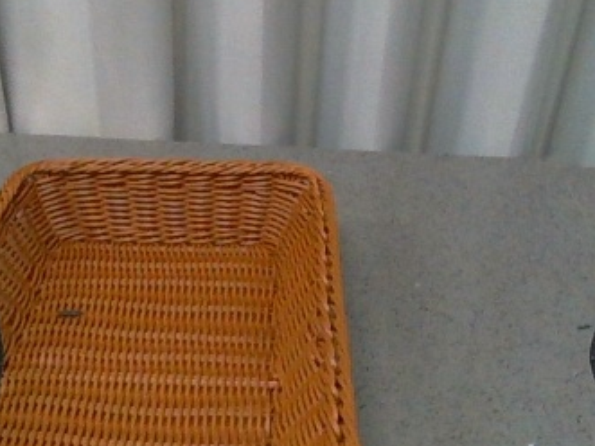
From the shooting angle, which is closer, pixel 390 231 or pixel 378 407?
pixel 378 407

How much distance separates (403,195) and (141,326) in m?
0.288

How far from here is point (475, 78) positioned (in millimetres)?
696

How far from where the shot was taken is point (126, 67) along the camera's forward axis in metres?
0.670

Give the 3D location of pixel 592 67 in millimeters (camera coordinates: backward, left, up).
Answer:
(-704, -281, 150)

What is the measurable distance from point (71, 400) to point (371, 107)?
1.349 ft

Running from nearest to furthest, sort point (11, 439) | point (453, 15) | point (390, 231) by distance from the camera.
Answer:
point (11, 439) < point (390, 231) < point (453, 15)

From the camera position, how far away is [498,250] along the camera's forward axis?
59.4 cm

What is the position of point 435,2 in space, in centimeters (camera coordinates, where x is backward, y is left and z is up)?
(-67.3, -12.9, 20.7)

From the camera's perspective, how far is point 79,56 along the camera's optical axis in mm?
668

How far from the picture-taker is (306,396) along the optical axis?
1.317ft

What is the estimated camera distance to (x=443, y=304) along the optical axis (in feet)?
1.749

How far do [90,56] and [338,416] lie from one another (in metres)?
0.454

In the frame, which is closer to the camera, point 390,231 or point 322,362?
point 322,362

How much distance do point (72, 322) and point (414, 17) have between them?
1.348 feet

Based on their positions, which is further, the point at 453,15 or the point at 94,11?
the point at 453,15

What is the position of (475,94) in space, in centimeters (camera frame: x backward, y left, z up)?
(-70.4, -17.1, 12.5)

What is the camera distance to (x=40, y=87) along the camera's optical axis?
695mm

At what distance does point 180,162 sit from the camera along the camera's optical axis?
0.545 metres

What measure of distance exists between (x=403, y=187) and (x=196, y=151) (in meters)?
0.204

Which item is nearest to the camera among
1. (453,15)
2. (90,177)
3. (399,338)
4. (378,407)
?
(378,407)

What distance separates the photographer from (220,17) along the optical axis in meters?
0.652

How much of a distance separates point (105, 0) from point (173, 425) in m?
0.396
